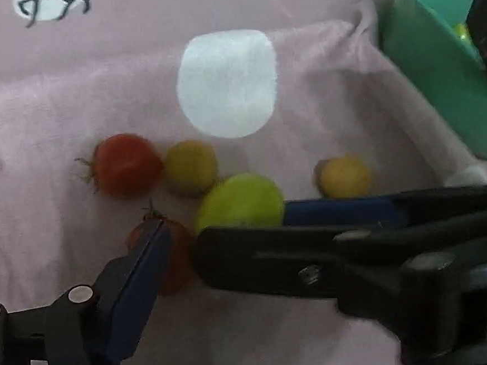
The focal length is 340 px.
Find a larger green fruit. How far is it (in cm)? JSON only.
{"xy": [247, 199], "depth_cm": 13.8}
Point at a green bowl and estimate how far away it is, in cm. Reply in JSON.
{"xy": [445, 68], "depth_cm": 20.5}
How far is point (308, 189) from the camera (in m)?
0.18
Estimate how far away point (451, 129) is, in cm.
22.5
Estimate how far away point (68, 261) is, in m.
0.12
